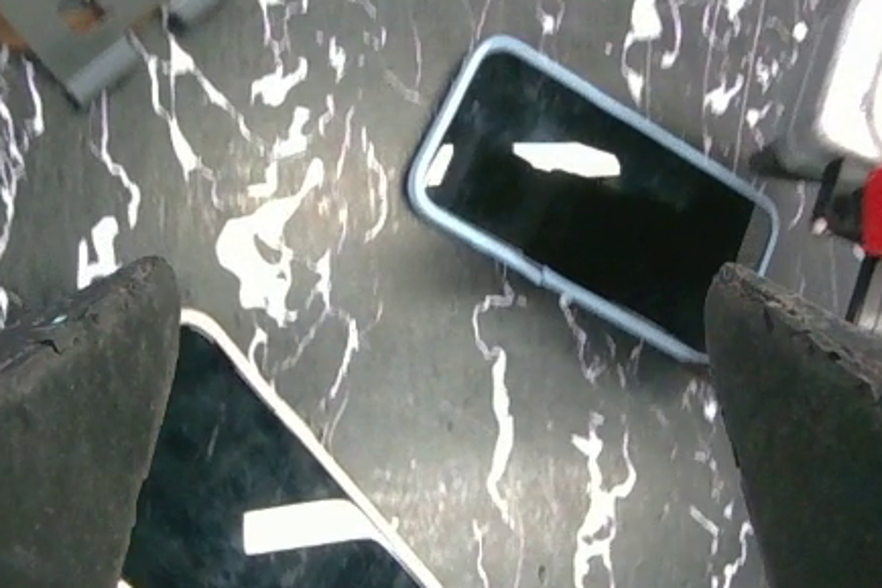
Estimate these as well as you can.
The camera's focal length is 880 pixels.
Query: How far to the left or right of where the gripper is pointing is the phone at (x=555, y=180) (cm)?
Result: Something like 4.2 centimetres to the right.
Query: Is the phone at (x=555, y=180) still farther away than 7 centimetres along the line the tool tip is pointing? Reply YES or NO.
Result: YES
